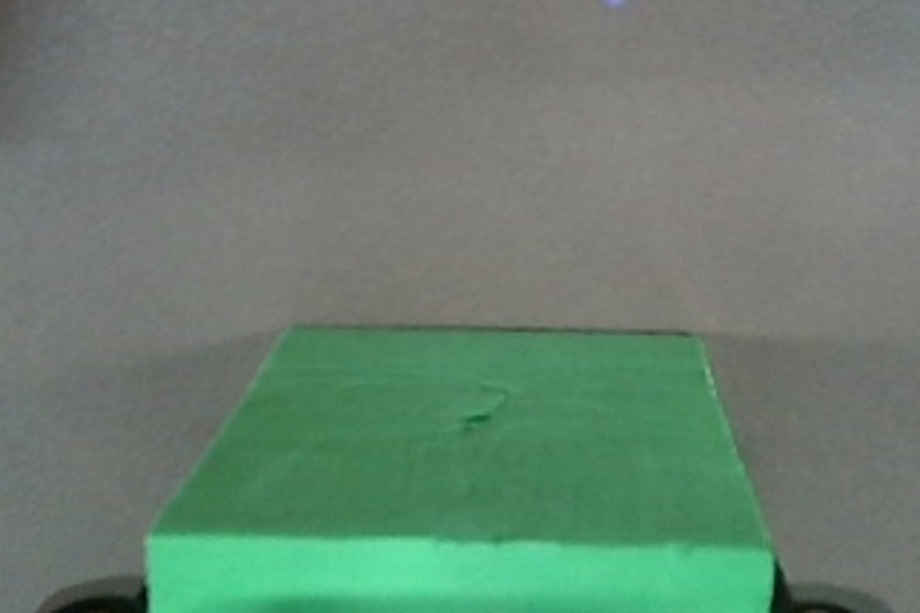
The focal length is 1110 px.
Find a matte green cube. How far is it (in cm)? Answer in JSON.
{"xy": [465, 560], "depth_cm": 10.6}
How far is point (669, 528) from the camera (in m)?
0.110
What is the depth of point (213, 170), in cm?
15.8
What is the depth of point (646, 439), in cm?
12.9
